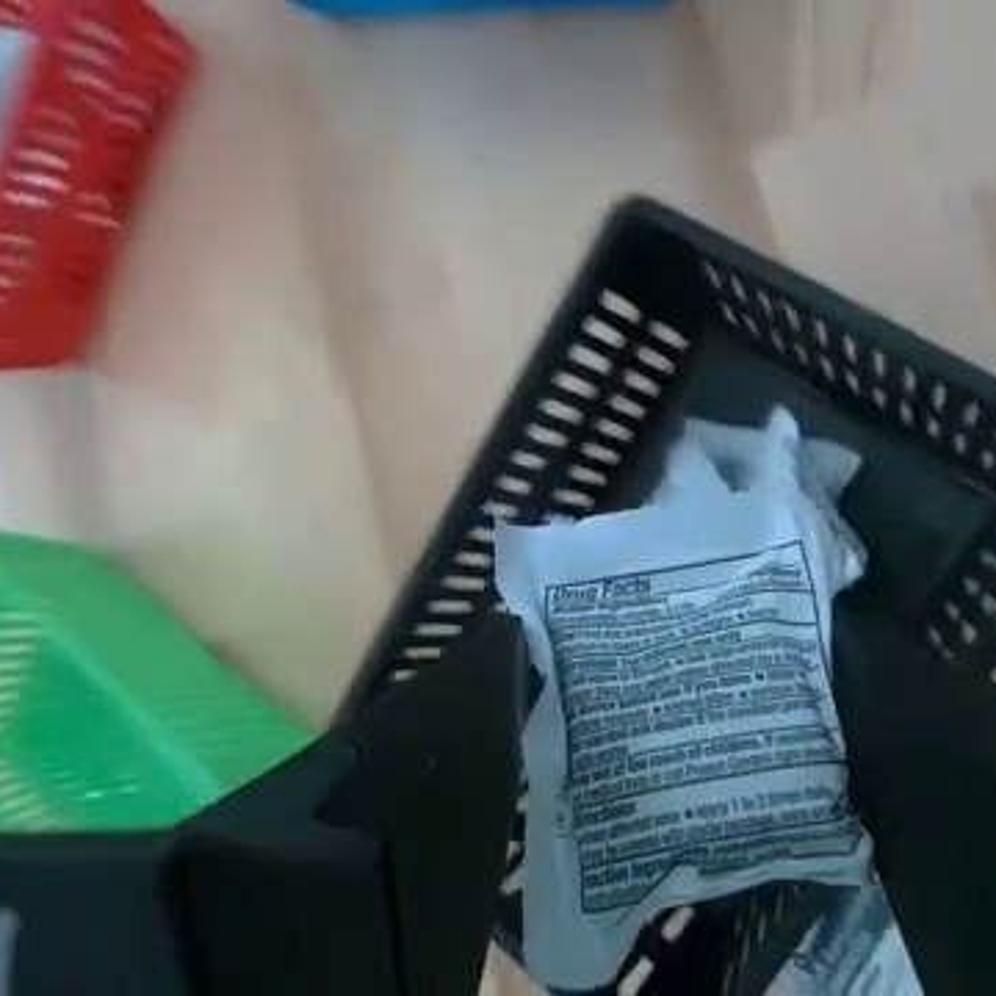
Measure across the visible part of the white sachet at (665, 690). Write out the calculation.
Real size ≈ 4.9 cm
Edge pixels: (638, 509), (697, 901)
Size in pixels = √((697 − 638)² + (901 − 509)²) = 396 px
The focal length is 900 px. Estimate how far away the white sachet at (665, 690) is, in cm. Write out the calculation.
Depth = focal length × real size ÷ size in pixels = 900 × 4.9 ÷ 396 = 11.1 cm
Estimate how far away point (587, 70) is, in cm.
25.1
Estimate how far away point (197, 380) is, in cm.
30.6
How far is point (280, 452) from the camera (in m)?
0.291
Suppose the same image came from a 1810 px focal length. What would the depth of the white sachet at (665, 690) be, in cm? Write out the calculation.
Depth = focal length × real size ÷ size in pixels = 1810 × 4.9 ÷ 396 = 22.4 cm
